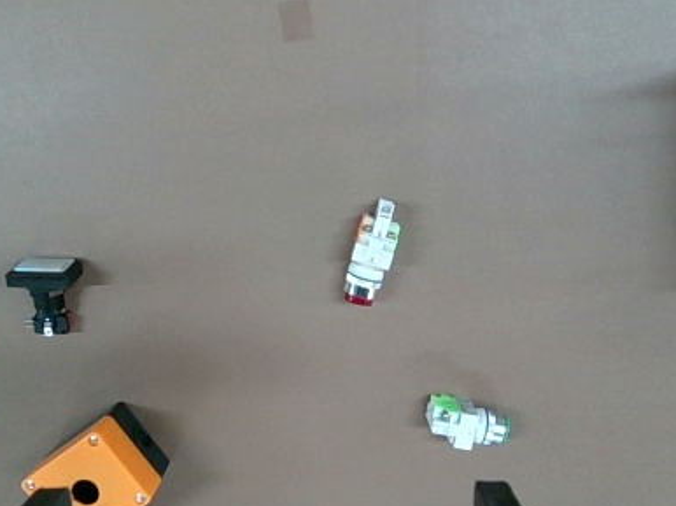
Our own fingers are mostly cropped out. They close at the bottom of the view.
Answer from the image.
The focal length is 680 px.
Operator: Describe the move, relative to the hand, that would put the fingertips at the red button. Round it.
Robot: Roughly 5 centimeters to the right, 2 centimeters up and 36 centimeters forward.
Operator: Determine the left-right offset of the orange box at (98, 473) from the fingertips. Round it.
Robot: 16 centimeters to the left, more or less.
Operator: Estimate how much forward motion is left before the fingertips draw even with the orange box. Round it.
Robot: Close to 34 centimeters.
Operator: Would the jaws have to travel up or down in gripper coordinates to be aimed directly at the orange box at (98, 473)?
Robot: To aim directly at the orange box at (98, 473), the end effector must shift, in its own frame, down.
